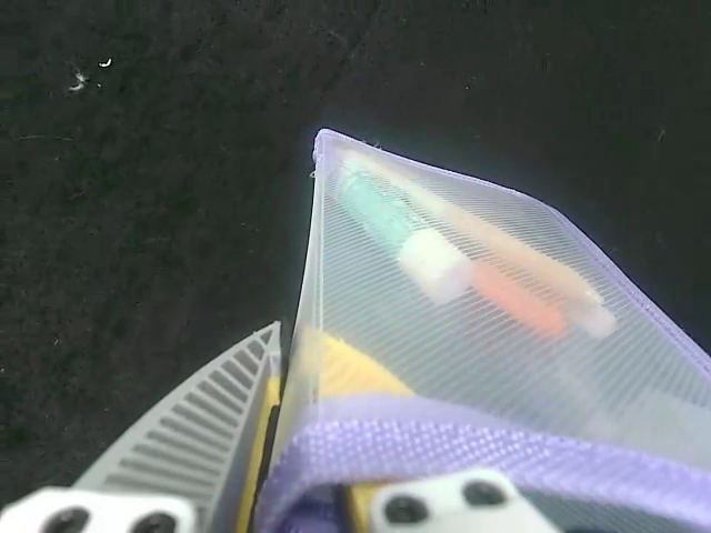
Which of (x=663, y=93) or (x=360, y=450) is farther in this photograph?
(x=663, y=93)

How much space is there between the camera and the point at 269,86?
0.848ft

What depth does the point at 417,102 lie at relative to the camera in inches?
10.68

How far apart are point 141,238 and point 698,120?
0.32 meters

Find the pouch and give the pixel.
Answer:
(500, 322)

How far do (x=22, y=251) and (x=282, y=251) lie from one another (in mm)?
123

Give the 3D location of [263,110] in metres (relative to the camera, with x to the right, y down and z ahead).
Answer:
(-0.040, -0.076, 0.258)

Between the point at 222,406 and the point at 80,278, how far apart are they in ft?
0.59

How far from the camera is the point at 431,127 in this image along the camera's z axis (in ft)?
0.90

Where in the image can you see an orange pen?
[517,293]

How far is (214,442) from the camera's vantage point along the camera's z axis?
0.303 feet

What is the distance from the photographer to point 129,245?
0.820ft

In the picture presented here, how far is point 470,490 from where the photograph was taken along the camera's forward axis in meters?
0.08

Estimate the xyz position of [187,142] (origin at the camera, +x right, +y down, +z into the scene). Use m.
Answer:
(-0.078, -0.059, 0.253)

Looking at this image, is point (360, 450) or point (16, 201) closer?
point (360, 450)

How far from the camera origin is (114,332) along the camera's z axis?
0.25 metres

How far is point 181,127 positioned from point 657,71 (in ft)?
0.88

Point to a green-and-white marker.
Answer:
(406, 233)

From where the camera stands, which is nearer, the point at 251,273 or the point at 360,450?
the point at 360,450

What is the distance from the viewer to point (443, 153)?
275mm
